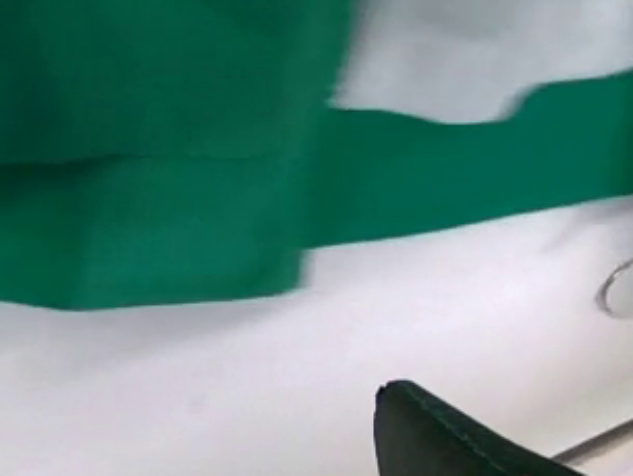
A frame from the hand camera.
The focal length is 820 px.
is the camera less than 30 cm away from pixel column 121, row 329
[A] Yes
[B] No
[A]
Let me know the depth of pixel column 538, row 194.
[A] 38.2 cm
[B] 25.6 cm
[B]
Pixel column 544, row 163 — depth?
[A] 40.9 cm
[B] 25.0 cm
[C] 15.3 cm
[B]
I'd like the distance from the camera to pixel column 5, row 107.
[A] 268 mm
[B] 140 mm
[B]
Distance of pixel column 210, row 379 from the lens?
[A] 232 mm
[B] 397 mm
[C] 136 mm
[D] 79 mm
[A]
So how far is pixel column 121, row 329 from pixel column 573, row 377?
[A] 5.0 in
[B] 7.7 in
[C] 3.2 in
[B]
